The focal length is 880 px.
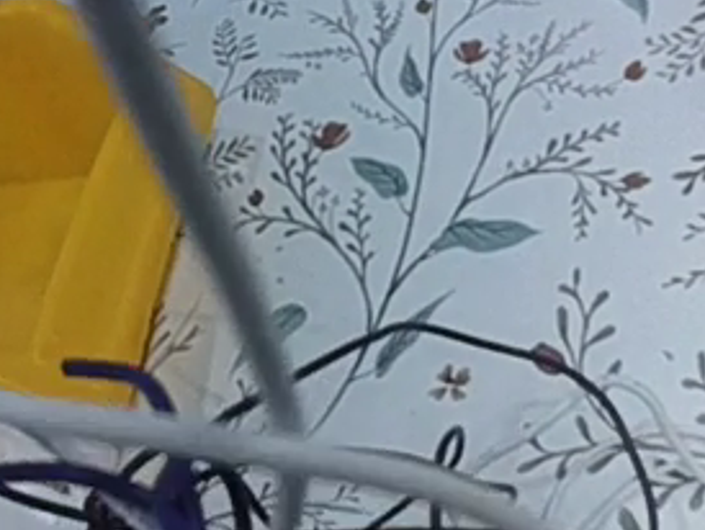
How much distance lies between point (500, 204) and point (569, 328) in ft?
0.15

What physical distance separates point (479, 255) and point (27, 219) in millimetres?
161

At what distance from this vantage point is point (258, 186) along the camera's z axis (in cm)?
28.3

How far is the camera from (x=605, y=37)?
0.28m

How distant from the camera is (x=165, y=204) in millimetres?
251

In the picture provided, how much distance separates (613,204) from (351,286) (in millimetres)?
79

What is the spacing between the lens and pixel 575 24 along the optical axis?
0.938 feet

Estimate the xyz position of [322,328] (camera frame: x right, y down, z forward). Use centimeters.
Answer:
(-0.8, 1.8, 24.7)

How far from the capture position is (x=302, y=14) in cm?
32.6

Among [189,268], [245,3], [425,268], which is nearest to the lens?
[425,268]

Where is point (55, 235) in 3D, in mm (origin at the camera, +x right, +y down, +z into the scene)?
(-102, -9, 291)

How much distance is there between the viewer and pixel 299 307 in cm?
25.3

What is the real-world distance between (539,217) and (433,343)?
0.05 metres

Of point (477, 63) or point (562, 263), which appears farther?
point (477, 63)

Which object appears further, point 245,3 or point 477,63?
point 245,3

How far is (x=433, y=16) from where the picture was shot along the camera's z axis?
12.05 inches

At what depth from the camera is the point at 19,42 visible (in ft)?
0.82

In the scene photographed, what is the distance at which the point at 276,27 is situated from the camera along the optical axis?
32.6cm

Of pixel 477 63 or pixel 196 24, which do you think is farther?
pixel 196 24

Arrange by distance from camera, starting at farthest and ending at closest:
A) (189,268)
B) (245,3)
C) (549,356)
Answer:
(245,3) → (189,268) → (549,356)

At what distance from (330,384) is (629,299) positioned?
3.26 inches

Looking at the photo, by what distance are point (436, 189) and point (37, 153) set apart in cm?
14.0

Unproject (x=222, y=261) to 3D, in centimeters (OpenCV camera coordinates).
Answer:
(-3.9, -0.1, 26.1)
